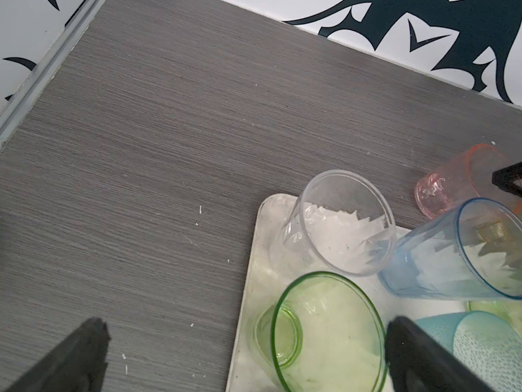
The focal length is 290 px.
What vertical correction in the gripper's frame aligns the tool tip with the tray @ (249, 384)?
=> down 0.219 meters
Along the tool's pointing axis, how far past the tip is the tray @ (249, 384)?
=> 0.106 meters
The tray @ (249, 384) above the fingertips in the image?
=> no
